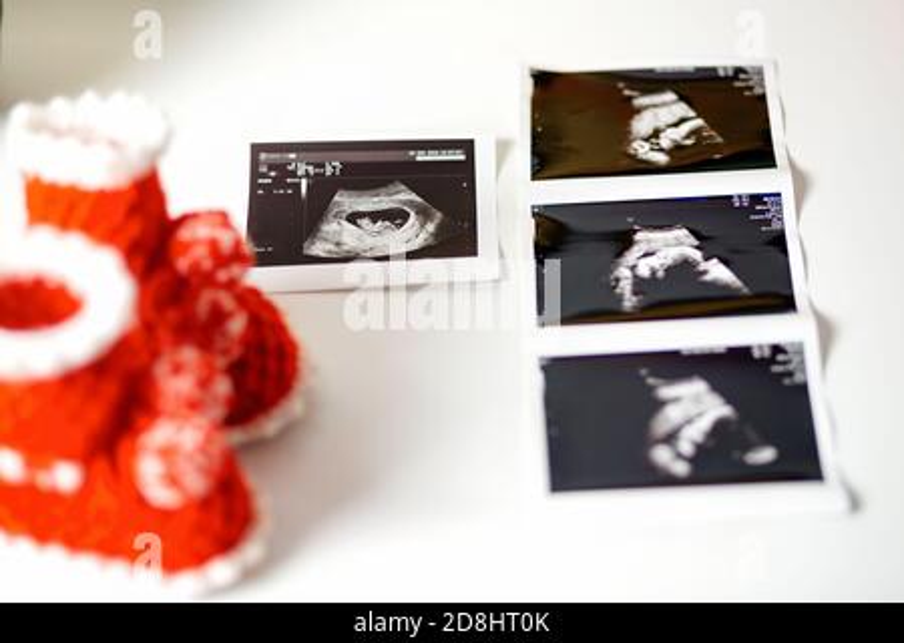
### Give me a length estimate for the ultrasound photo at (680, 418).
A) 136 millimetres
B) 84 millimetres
B)

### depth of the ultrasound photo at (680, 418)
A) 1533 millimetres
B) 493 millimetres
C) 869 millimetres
B)

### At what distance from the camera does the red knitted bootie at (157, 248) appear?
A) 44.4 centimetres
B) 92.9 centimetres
A)

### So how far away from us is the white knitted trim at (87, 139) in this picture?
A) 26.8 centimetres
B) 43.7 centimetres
B)

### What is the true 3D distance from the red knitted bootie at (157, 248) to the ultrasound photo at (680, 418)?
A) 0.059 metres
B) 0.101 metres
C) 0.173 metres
C)

